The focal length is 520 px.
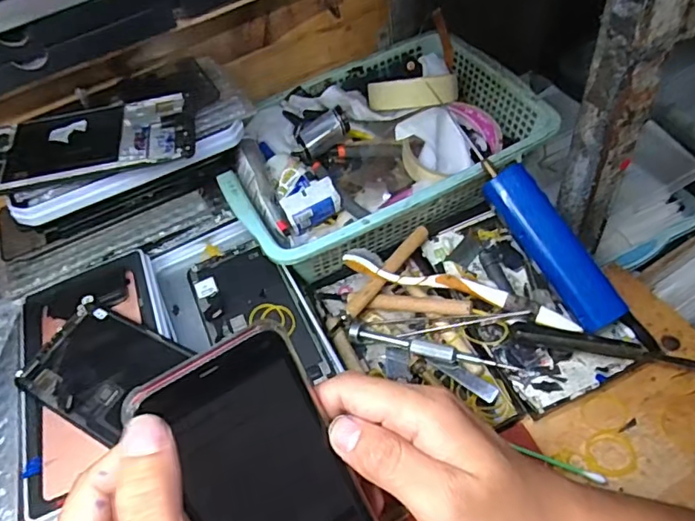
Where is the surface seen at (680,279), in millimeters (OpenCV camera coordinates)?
(316, 18, 497)

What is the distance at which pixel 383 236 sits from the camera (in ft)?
1.40

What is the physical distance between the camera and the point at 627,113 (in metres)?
0.31

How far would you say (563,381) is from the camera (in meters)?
0.37

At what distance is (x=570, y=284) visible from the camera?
1.221ft

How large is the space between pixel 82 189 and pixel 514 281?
0.34m

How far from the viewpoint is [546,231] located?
0.38 meters

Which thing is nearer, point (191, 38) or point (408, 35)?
point (191, 38)

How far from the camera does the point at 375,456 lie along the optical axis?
0.771 ft

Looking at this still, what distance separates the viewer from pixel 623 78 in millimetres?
294

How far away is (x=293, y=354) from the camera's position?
0.25m

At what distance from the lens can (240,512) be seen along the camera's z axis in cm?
24.1

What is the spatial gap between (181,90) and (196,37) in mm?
62

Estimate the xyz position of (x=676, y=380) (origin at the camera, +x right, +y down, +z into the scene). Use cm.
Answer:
(22.4, 8.2, 35.7)

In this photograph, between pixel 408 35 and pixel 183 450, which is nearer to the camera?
pixel 183 450

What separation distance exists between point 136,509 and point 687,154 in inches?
23.92

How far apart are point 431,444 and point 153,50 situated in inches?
14.35

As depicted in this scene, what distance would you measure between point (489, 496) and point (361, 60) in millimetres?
412

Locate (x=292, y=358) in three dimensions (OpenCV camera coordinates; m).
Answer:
(-0.026, 0.046, 0.246)

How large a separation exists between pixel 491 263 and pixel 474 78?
0.618 feet

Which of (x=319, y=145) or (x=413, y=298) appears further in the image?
(x=319, y=145)

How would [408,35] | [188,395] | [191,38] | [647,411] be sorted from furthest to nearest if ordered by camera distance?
1. [408,35]
2. [191,38]
3. [647,411]
4. [188,395]

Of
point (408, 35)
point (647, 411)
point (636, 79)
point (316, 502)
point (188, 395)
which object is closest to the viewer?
point (188, 395)
